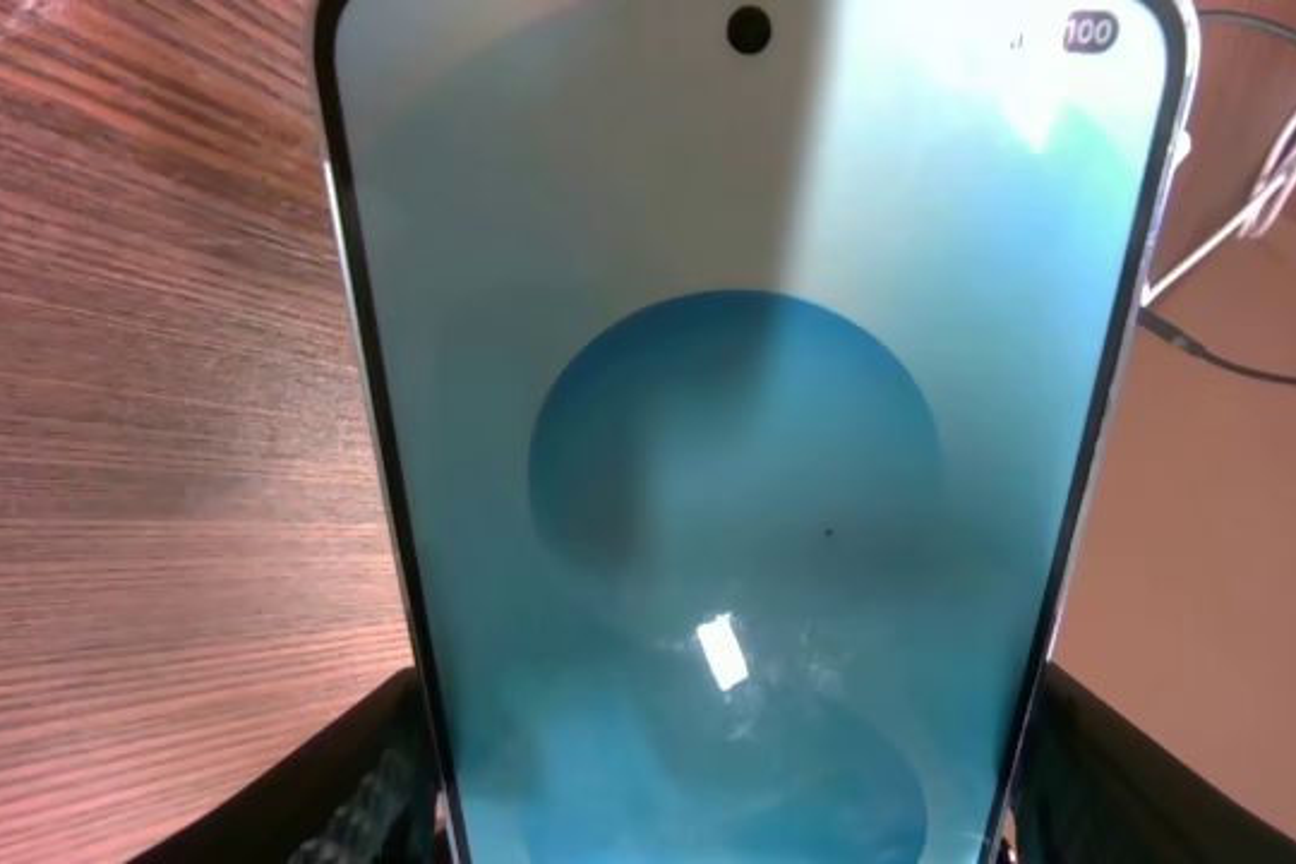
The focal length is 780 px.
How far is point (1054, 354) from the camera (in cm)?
7.5
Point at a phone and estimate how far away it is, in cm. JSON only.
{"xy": [747, 236], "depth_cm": 7.1}
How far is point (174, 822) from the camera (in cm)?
25.4
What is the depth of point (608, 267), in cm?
7.1
